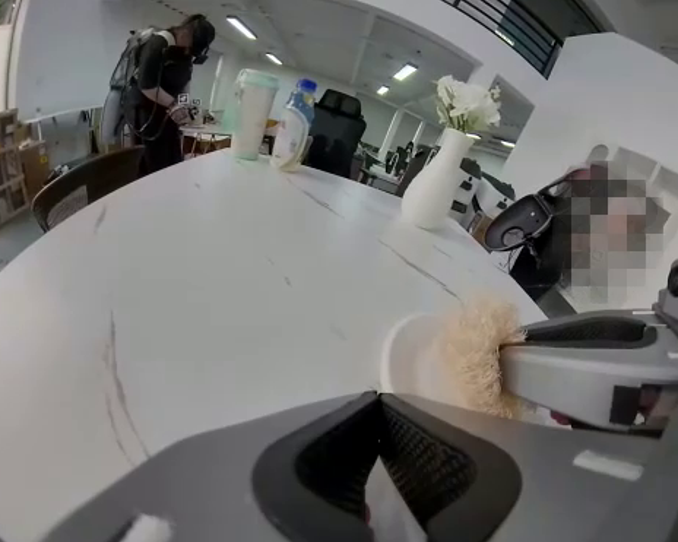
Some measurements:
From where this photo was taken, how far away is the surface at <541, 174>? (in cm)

178.1 cm

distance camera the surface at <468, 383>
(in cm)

9.0 cm

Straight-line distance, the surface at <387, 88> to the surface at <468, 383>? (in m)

6.079 m

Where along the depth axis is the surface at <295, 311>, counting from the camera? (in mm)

165 mm

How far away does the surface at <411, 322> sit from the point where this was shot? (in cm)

17.5 cm

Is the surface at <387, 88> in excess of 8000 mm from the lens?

No

